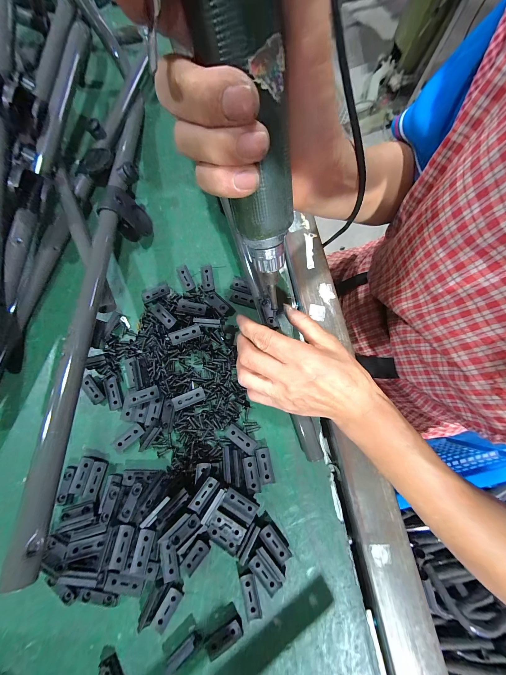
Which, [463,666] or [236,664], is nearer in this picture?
[236,664]

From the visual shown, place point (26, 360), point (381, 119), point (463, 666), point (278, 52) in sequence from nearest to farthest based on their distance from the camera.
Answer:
point (278, 52) < point (26, 360) < point (463, 666) < point (381, 119)

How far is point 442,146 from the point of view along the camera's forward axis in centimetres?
20.1

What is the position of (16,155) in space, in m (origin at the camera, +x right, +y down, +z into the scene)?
(-0.270, -0.208, 0.264)

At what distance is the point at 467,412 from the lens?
0.221 m

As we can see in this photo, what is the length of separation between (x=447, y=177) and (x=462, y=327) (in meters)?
0.126

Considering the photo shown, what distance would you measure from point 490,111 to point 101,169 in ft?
1.308

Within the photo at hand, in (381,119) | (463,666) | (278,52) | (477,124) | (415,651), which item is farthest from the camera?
(381,119)

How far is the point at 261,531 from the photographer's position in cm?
22.8

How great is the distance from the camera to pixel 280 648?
21.5 centimetres

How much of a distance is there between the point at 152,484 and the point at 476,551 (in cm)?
29.1

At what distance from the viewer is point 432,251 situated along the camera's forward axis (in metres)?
0.206

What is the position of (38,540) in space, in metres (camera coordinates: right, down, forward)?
(-0.138, 0.130, 0.149)

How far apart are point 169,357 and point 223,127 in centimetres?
22.5

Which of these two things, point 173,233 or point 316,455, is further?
point 173,233

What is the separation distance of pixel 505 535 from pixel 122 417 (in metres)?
0.363

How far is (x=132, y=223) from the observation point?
289 mm

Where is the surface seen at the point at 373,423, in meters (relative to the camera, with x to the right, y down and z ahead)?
(0.107, 0.076, 0.205)

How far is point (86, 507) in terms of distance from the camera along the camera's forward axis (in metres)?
0.236

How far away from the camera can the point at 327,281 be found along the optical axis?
0.292 meters

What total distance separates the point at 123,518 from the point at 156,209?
1.236 feet

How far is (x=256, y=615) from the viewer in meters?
0.212

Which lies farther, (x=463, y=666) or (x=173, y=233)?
(x=463, y=666)
